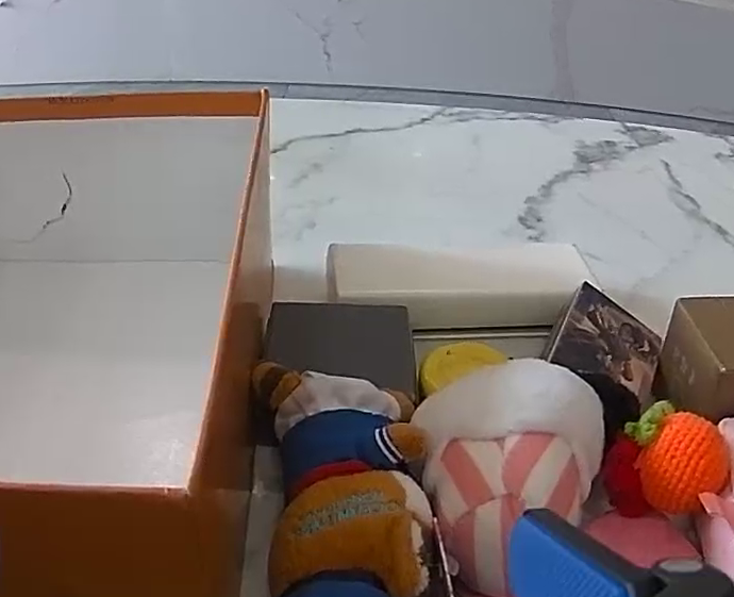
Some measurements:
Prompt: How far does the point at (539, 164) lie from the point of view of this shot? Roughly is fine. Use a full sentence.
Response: Along the camera's viewing axis, the point at (539, 164) is 25 in out.

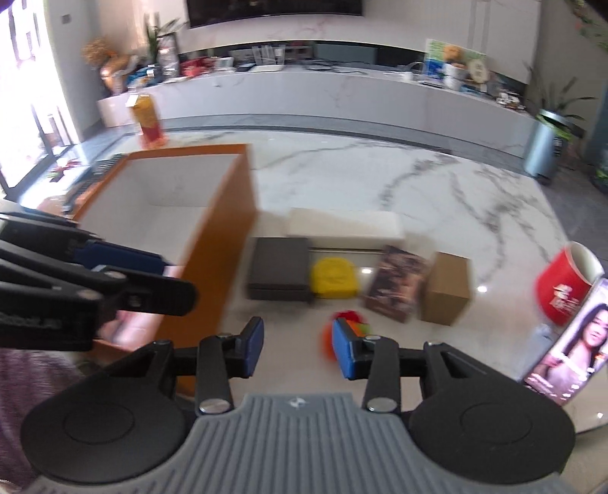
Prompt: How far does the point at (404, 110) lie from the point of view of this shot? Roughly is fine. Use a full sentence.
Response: Along the camera's viewing axis, the point at (404, 110) is 59 in out.

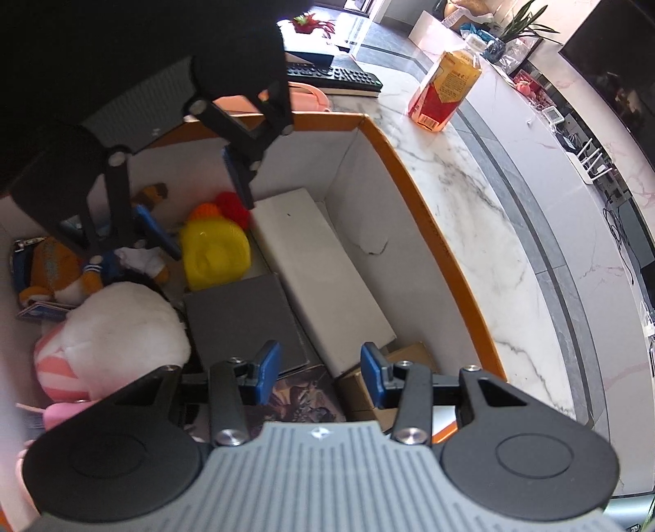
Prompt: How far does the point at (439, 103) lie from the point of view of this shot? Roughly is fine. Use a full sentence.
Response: Along the camera's viewing axis, the point at (439, 103) is 16 in out.

